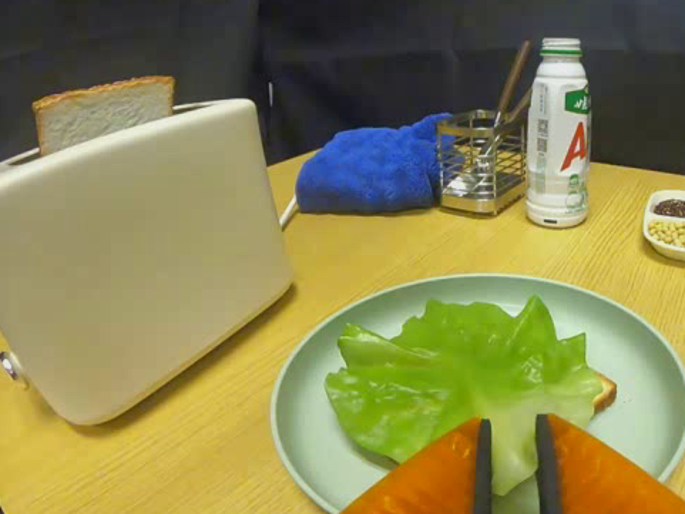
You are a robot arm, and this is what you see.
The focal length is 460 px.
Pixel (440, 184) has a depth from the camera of 47.8 cm.
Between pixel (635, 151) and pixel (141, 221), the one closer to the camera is pixel (141, 221).
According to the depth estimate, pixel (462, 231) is 44.4 cm from the camera.
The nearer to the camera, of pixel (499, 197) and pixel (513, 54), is pixel (499, 197).
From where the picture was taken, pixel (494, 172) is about 44.1 cm away.
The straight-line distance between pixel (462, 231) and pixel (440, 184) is 7.1 cm.
